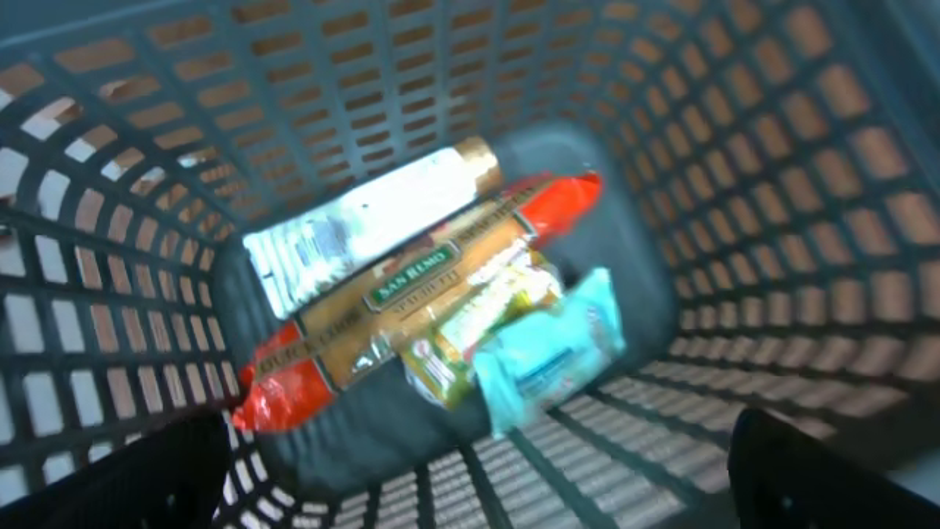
If the camera had to face the basket at (764, 221) squarely, which way would it rotate, left or right?
=> right
Which way should the gripper drift, left or right, to bump into the basket at (764, 221)?
=> right
